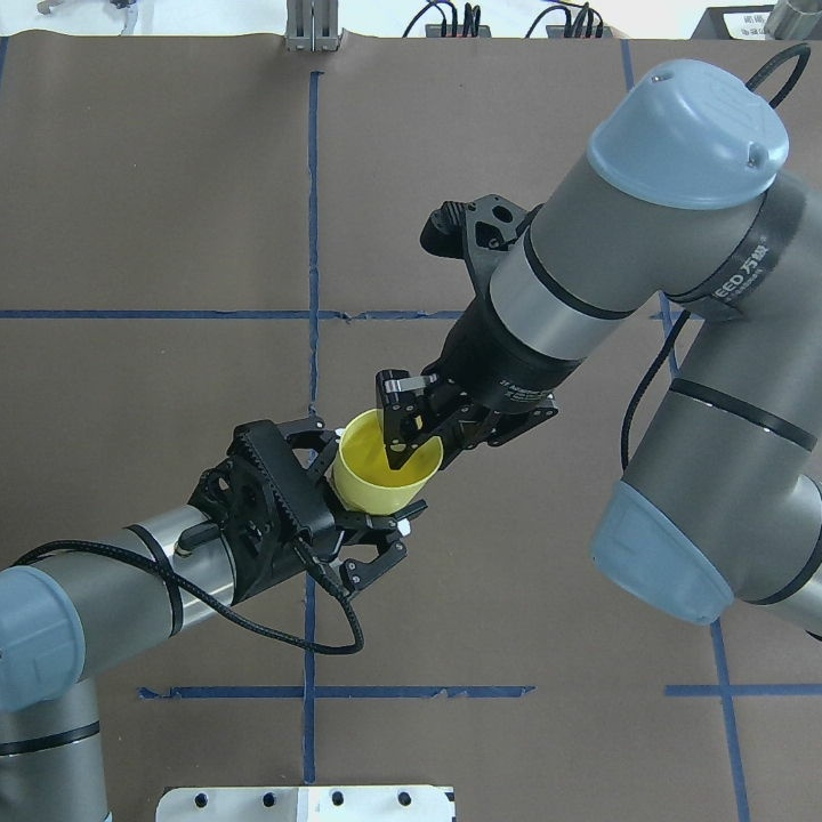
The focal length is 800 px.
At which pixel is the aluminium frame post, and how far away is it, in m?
(311, 25), 0.990 m
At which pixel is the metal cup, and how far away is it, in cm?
(787, 18), 108.3 cm
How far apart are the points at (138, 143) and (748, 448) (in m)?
0.81
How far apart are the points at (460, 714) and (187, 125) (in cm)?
74.3
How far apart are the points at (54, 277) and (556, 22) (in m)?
0.81
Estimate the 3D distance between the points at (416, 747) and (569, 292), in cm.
49.3
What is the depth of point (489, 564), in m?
0.80
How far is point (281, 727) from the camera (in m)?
0.74
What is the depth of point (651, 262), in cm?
38.9
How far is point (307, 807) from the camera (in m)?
0.69
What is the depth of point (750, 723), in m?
0.75
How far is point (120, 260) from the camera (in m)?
0.92
